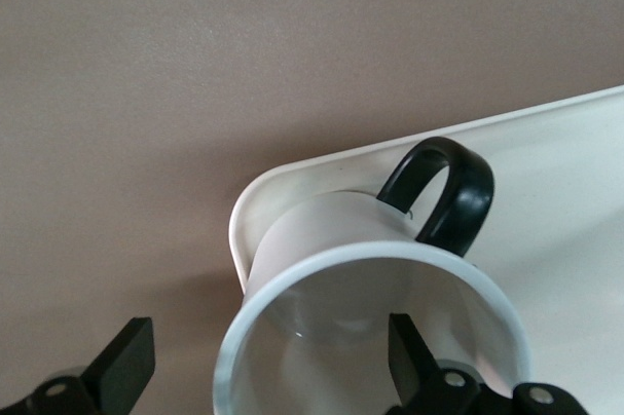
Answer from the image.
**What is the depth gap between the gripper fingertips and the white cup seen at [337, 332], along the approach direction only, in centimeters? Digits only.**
4.0

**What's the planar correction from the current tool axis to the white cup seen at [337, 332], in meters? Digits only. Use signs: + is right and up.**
[+0.031, -0.024]

